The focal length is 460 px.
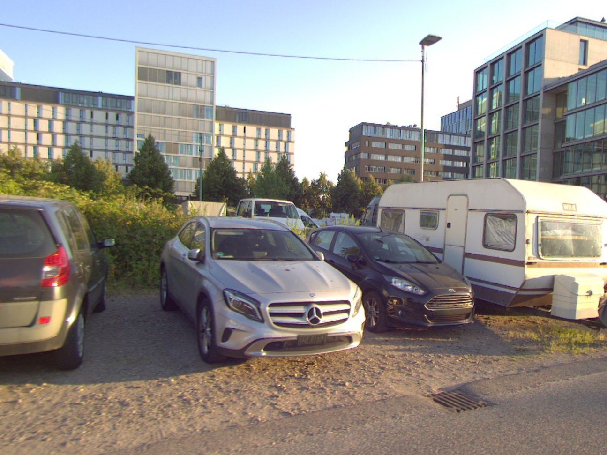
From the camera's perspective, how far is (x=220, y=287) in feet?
15.3

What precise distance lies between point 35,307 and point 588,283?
23.8 feet

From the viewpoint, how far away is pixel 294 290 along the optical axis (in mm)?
4644

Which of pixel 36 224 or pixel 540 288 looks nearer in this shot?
pixel 36 224

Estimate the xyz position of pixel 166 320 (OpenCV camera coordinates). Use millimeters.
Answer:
(-1975, 1296, 6813)

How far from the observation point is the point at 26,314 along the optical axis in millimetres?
4006

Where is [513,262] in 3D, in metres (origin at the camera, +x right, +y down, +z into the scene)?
(3.26, 0.51, 6.93)

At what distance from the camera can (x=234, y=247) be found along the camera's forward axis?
25.6 feet

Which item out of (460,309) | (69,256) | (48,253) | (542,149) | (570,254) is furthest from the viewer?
(542,149)

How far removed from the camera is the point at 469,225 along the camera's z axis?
26.0 ft

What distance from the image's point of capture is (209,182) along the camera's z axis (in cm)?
6861

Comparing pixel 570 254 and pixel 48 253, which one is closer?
pixel 48 253

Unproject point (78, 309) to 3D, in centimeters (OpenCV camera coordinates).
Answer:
(-236, 84, 502)

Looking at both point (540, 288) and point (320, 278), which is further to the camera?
point (540, 288)

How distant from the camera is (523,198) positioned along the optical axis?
6.88m

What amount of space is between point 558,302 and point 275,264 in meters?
4.56

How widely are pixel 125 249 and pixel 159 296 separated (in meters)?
2.46

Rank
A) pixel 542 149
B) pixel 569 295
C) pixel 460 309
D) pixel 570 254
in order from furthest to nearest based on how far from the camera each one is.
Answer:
pixel 542 149 → pixel 570 254 → pixel 569 295 → pixel 460 309

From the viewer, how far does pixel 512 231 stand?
701cm

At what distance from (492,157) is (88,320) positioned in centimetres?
6556

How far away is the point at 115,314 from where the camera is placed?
697 cm

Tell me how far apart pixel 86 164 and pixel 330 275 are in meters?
67.5

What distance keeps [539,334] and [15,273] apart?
22.0ft
